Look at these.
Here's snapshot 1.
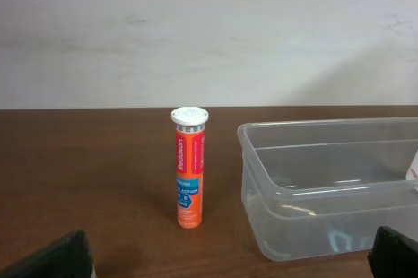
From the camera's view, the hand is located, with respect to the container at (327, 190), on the left.
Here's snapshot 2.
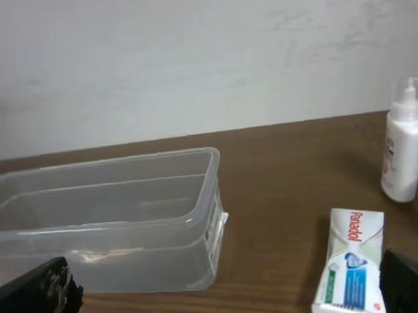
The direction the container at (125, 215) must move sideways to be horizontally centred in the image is right.
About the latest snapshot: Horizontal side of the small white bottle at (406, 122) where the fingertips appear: left
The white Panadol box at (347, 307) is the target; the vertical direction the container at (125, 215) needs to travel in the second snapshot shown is down.
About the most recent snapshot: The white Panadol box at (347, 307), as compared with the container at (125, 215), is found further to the right in the image.
